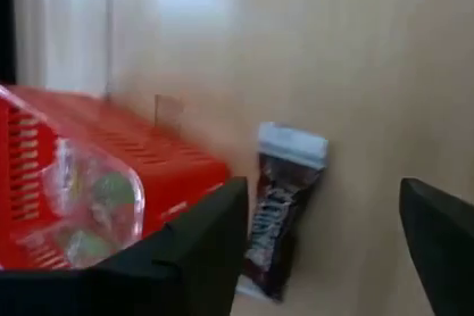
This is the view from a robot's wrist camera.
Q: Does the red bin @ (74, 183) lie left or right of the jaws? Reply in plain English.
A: Left for the red bin @ (74, 183).
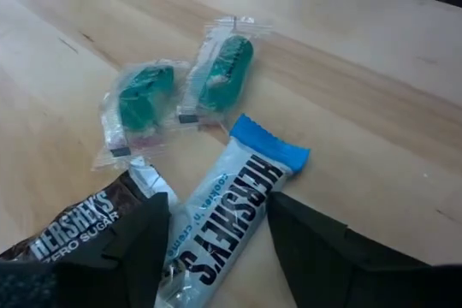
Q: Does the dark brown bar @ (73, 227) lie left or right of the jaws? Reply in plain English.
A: Left for the dark brown bar @ (73, 227).
